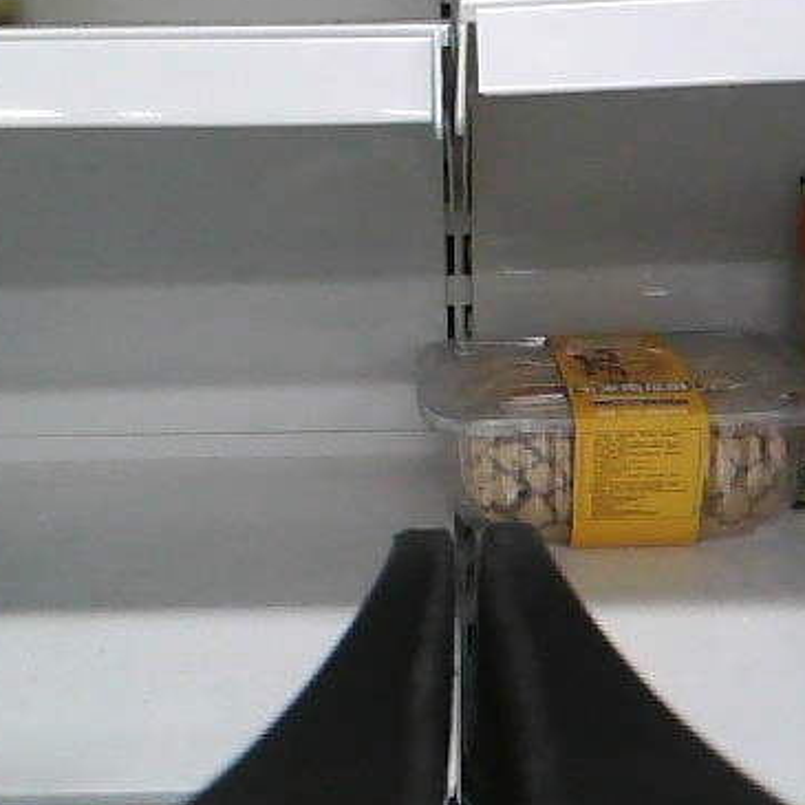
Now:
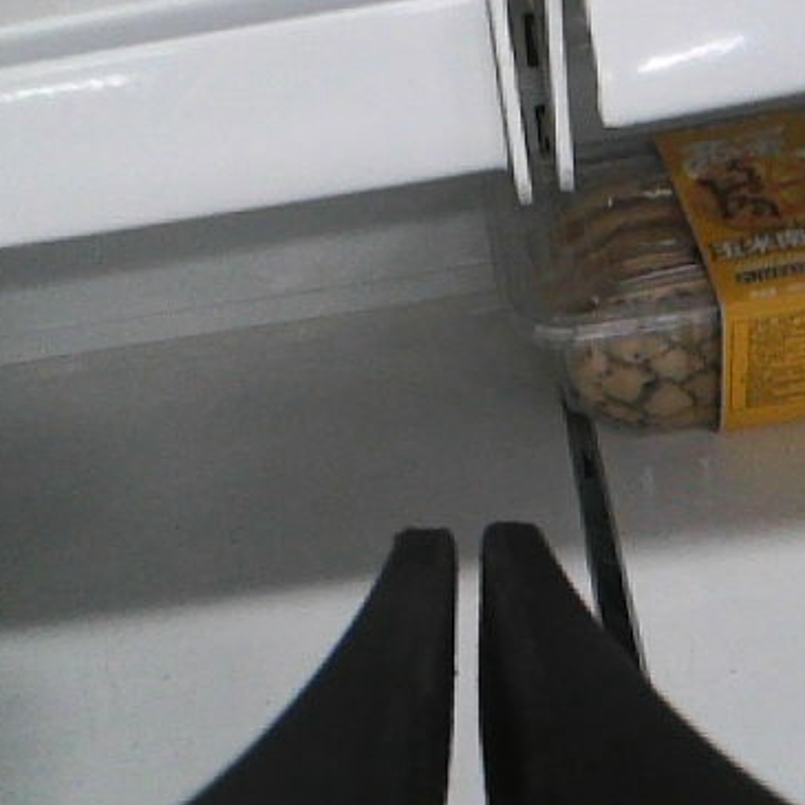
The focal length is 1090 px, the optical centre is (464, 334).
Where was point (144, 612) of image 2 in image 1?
[89, 615]
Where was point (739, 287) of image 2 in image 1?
[590, 409]
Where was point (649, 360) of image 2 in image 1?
[523, 470]
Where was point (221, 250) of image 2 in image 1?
[202, 385]
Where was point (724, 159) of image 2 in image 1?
[594, 348]
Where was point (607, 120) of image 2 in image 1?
[481, 96]
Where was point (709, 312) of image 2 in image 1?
[567, 424]
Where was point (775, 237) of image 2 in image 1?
[620, 386]
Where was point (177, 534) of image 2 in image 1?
[125, 572]
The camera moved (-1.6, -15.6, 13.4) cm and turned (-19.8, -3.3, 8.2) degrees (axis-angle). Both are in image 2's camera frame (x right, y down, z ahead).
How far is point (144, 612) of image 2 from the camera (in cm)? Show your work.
In image 1: (89, 615)
Lens distortion: small
Without the rotation = (89, 615) rotated by (19.8, 3.3, -8.2) degrees = (185, 275)
Disparity in y = 275 - 612 = -337 px
Pixels from centre = 275 - 334 = -59 px
Depth = (focal length · move down - pixels from centre · move ahead) / disparity = (1090 · (-15.6) - (-59) · 13.4) / (-337) = (-17004 - (-790.6)) / (-337) = -16213.4 / (-337) = 48.1 cm
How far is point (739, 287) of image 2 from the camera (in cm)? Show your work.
In image 1: (590, 409)
Lens distortion: small
Without the rotation = (590, 409) rotated by (19.8, 3.3, -8.2) degrees = (643, 0)
Disparity in y = 0 - 287 = -287 px
Pixels from centre = 0 - 334 = -334 px
Depth = (focal length · move down - pixels from centre · move ahead) / disparity = (1090 · (-15.6) - (-334) · 13.4) / (-287) = (-17004 - (-4475.6)) / (-287) = -12528.4 / (-287) = 43.7 cm
